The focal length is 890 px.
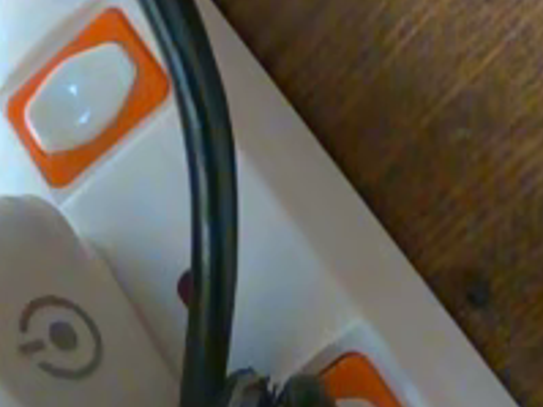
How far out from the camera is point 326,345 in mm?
105

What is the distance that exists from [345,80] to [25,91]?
44 millimetres

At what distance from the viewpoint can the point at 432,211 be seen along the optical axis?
117 millimetres

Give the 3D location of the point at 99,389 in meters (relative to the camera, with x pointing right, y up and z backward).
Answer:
(-0.017, -0.018, -0.092)

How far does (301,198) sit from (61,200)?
32 millimetres

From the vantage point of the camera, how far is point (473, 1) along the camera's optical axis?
0.109m

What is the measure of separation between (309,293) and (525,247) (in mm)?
28

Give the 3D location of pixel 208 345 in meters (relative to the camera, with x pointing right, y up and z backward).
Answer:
(-0.007, -0.015, -0.096)

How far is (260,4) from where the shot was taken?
0.417 feet

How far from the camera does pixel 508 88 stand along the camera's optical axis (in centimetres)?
10.8

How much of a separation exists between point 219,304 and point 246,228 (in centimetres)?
1.5

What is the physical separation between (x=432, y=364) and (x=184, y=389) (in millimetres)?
29

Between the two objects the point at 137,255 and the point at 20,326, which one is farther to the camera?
the point at 137,255

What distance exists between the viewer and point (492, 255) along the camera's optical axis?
114 millimetres

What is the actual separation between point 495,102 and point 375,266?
0.083ft

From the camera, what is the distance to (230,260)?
0.313 feet

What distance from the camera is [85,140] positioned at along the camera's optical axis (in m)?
0.116

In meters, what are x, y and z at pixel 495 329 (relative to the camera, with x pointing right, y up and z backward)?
(0.029, -0.016, -0.115)

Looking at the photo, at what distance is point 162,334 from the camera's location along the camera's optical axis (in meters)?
0.109
